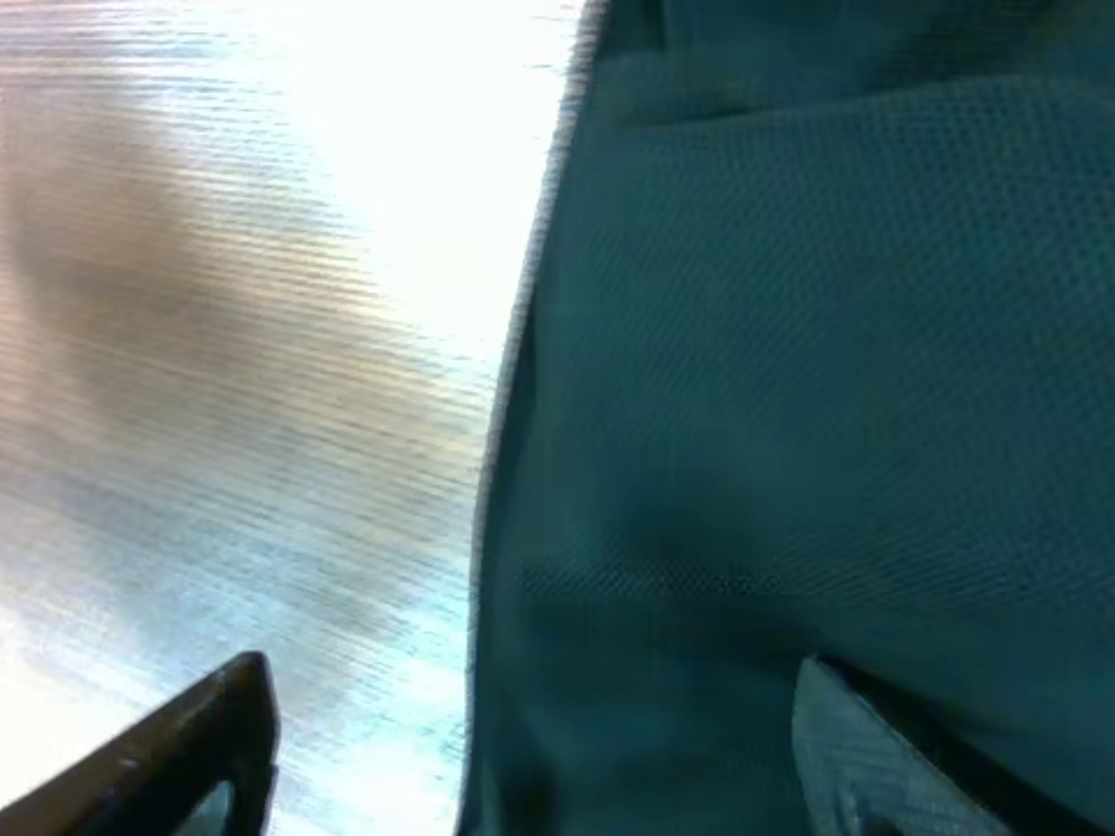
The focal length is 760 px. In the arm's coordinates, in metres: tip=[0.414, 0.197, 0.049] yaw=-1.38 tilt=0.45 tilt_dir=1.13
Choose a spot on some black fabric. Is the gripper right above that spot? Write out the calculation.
Black fabric: pixel (902, 437)
Where the gripper would land: (625, 592)
Offset right in the picture ≈ 0.039 m
Offset up in the picture ≈ 0.032 m
Picture right, in the arm's axes = (cos(yaw), sin(yaw)) = (cos(-1.38), sin(-1.38)) = (0.190, -0.982)
Picture up, in the arm's axes = (-sin(yaw), cos(yaw)) = (0.982, 0.190)
Move = offset right × picture right + offset up × picture up = 0.039 × (0.190, -0.982) + 0.032 × (0.982, 0.190) = (0.039, -0.032) m
New position = tip + move = (0.414, 0.197) + (0.039, -0.032) = (0.453, 0.165) m
Distance to move = √(0.039² + (-0.032)²) = 0.050 m
Lined up (within 0.02 m)? 0.050 ≥ 0.02, so no
